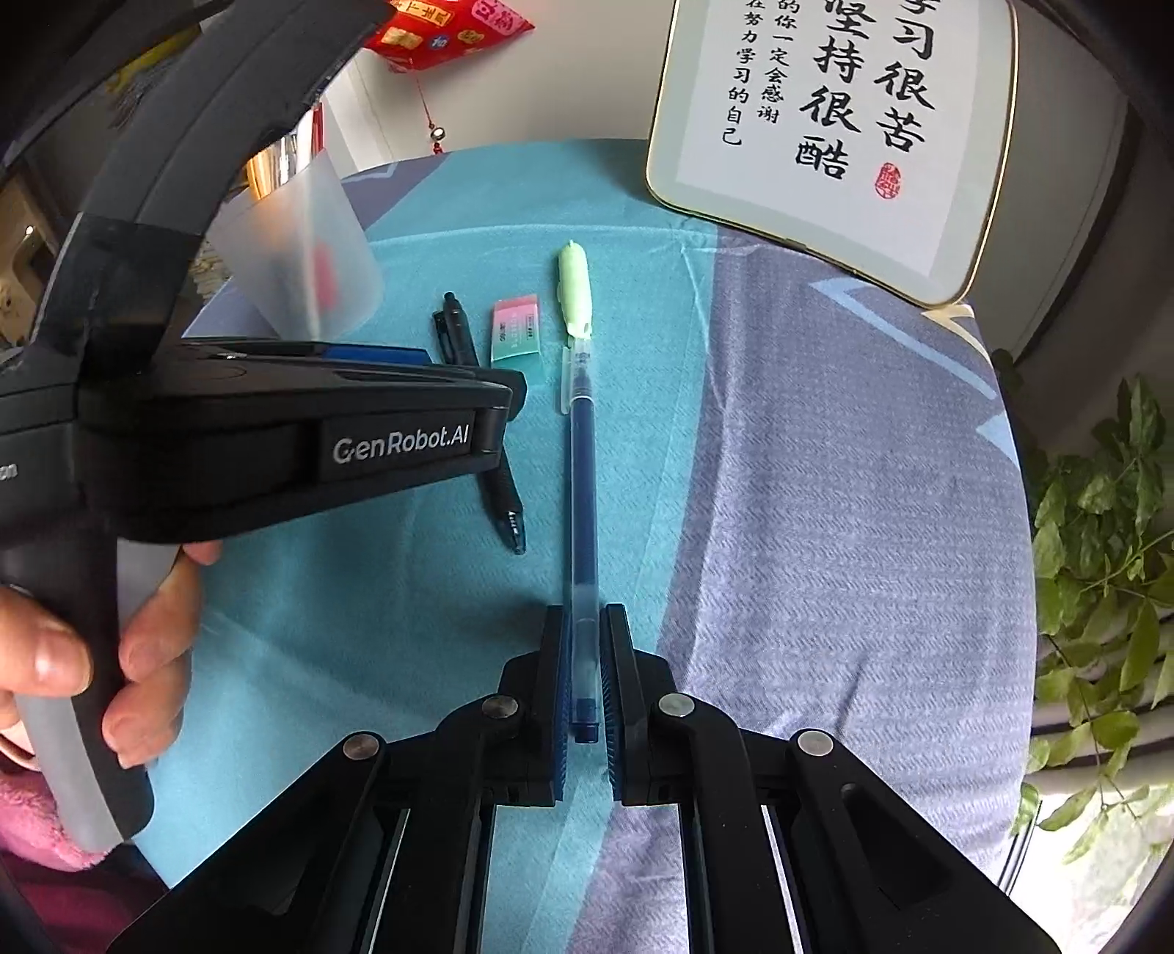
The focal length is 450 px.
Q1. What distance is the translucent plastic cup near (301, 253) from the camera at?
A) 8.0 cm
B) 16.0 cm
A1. B

